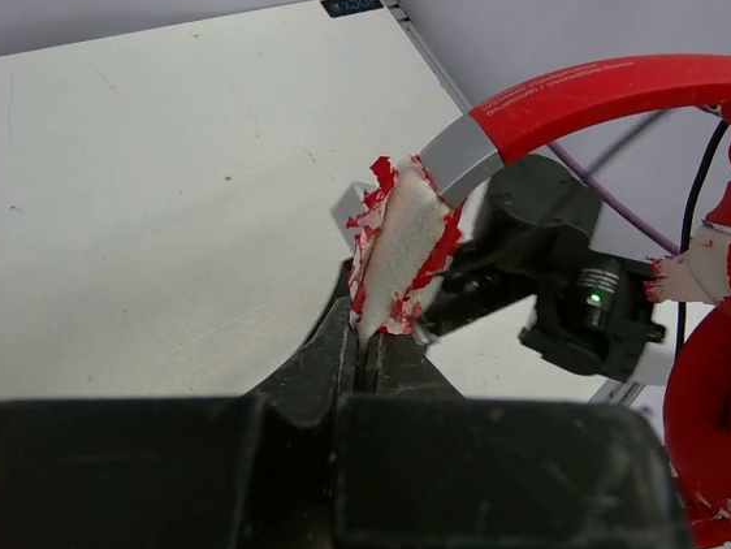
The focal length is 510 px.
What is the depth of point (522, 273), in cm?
33.5
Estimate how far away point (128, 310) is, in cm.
49.4
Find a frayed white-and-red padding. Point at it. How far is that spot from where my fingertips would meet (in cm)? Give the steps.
Where the fingertips would meet: at (372, 312), depth: about 14.9 cm
Frayed white-and-red padding: at (407, 236), depth: about 10.7 cm
Forward = object depth - fingertip depth = 10.7 - 14.9 = -4.2 cm
Right of the fingertips: about 0.9 cm
Down from the fingertips: about -2.1 cm
Straight-line distance = sqrt(forward^2 + right^2 + down^2) = sqrt((-4.2)^2 + 0.9^2 + (-2.1)^2) = 4.8 cm
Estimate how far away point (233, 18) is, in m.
0.680
